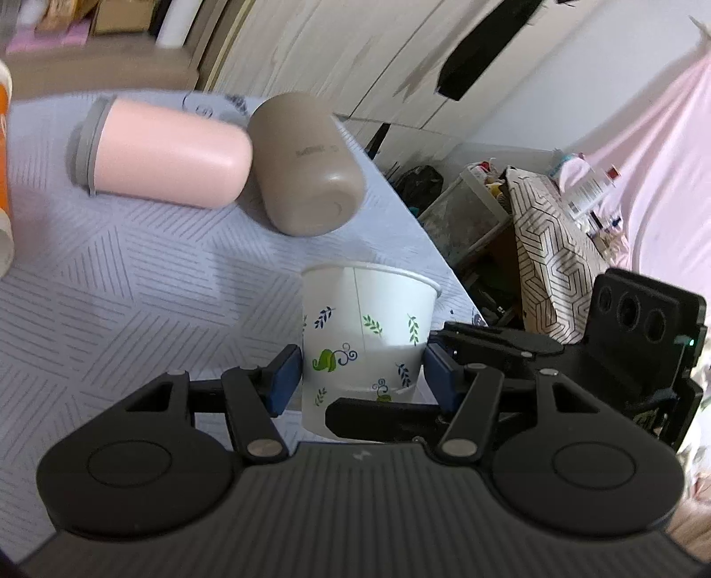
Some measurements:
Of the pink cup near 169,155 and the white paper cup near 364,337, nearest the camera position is the white paper cup.
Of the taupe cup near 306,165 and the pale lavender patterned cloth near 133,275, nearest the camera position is the pale lavender patterned cloth.
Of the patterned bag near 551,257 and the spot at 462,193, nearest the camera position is the patterned bag near 551,257.
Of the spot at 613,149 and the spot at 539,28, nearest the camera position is the spot at 539,28.
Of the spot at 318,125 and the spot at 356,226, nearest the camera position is the spot at 318,125.
